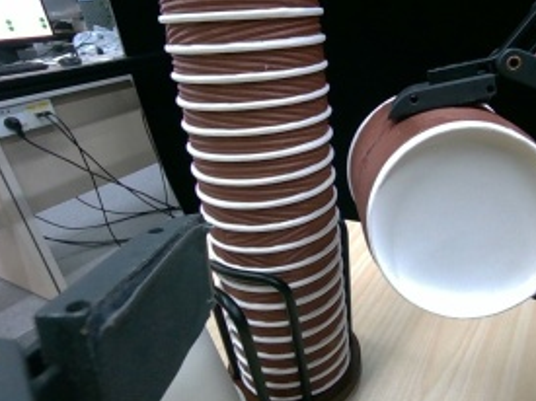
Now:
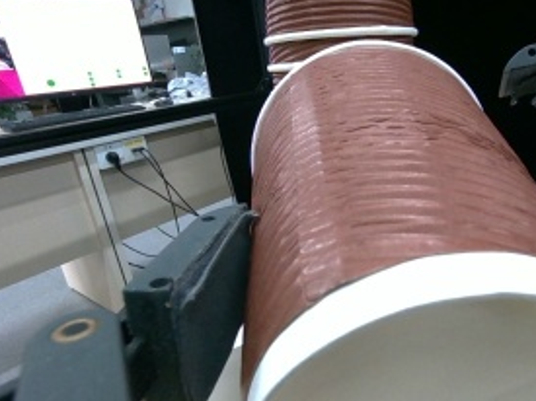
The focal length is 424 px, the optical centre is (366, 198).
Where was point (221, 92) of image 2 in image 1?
[136, 50]
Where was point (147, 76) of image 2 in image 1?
[46, 29]
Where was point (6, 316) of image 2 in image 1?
out of view
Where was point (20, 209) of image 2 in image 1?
out of view
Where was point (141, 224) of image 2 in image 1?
[56, 196]
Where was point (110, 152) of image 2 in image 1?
[8, 118]
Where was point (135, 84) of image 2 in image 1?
[32, 38]
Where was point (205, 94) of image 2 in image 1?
[119, 51]
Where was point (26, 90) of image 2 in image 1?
out of view
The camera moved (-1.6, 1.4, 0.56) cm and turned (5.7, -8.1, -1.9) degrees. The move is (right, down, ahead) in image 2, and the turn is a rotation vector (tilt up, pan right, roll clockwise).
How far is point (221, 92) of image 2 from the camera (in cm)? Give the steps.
In image 1: (136, 50)
Lens distortion: small
With the camera's turn undone = (136, 50) rotated by (-5.7, 8.1, 1.9) degrees = (218, 97)
Disparity in y = 97 - 92 = 5 px, too small to triangulate
Depth by eye: about 131.3 cm
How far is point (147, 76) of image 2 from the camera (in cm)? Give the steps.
In image 1: (46, 29)
Lens distortion: small
With the camera's turn undone = (46, 29) rotated by (-5.7, 8.1, 1.9) degrees = (144, 80)
Disparity in y = 80 - 76 = 4 px, too small to triangulate
Depth by eye: about 180.3 cm
